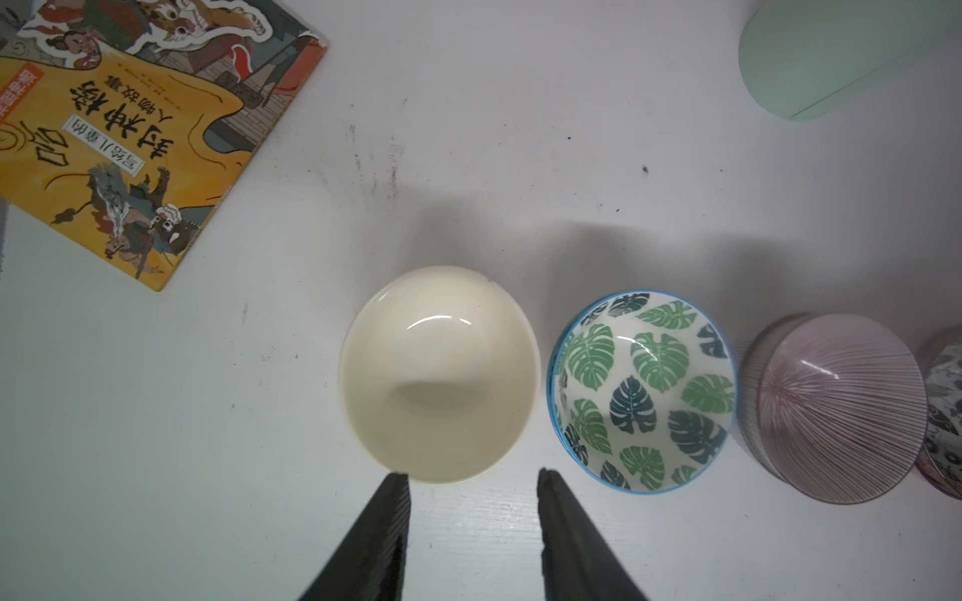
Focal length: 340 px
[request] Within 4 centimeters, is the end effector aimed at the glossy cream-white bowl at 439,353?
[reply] no
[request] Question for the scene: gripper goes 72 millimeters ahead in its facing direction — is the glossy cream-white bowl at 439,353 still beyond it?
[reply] yes
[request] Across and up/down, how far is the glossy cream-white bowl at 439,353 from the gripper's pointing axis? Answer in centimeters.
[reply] The gripper should go 2.5 centimeters to the left and 5.4 centimeters down.
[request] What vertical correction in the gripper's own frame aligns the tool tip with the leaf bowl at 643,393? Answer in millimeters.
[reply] The up/down move of the end effector in its own frame that lines it up with the leaf bowl at 643,393 is 91 millimeters down.
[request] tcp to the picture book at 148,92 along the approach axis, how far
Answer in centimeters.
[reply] The picture book at 148,92: 23.6 centimeters.
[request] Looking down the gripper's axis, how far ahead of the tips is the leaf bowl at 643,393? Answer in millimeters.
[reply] Something like 137 millimeters.
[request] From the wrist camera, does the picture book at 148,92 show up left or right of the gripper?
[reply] Easy: left.
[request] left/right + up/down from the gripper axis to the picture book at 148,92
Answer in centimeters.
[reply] The in-plane displacement from the gripper axis to the picture book at 148,92 amounts to 25.1 centimeters to the left and 10.2 centimeters up.
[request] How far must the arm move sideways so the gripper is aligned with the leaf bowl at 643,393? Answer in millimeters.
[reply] Looks like 129 millimeters to the right.
